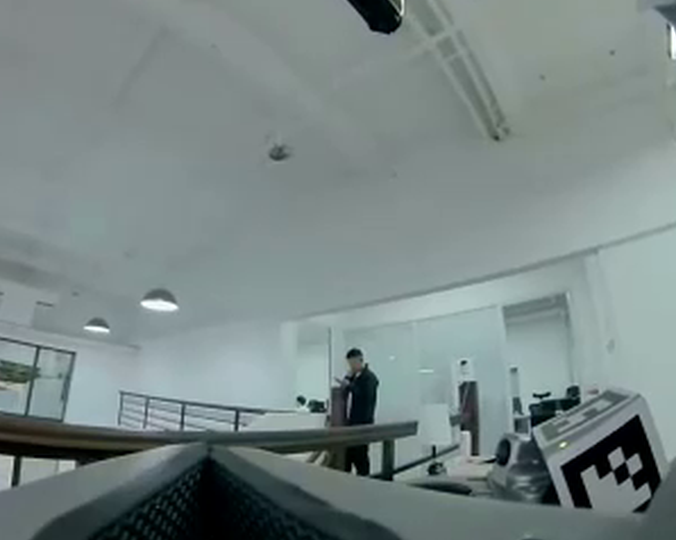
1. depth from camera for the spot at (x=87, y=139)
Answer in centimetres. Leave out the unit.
280.6
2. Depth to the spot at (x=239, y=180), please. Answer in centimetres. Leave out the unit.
384.8
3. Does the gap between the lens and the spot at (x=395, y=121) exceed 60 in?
yes
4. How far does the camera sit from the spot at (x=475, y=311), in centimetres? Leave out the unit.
495.2
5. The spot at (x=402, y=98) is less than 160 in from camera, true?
yes
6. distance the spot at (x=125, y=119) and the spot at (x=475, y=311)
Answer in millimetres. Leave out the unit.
4944
